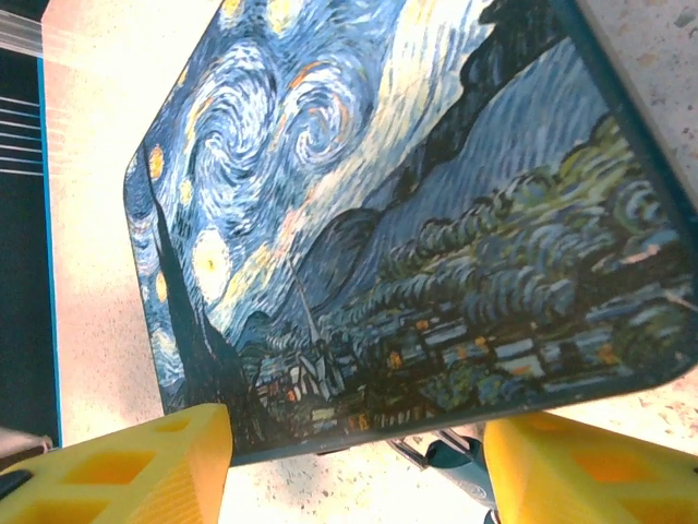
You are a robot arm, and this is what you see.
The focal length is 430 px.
The spot at (610,33) nearer to the lens than the spot at (471,211)?
Options: No | Yes
No
how far between the spot at (202,442) and the spot at (274,212)
Options: 5.7 cm | 10.6 cm
5.7 cm
From this vantage point, how far off is the spot at (359,251)?
Options: 9.1 cm | 4.3 cm | 2.1 cm
9.1 cm
The spot at (304,161) and the spot at (359,251): distance?
Options: 0.8 cm | 1.4 cm | 2.8 cm
2.8 cm
Between the spot at (436,103) and the spot at (274,212), what's closest to the camera?
Options: the spot at (436,103) | the spot at (274,212)
the spot at (436,103)
Is the spot at (304,161) or the spot at (202,442) the nearer one?
Options: the spot at (304,161) | the spot at (202,442)
the spot at (202,442)
In three-dimensional space, how far apart are the spot at (610,33) and the spot at (436,103)?
Options: 16.7 cm | 23.6 cm | 8.4 cm | 11.8 cm
8.4 cm
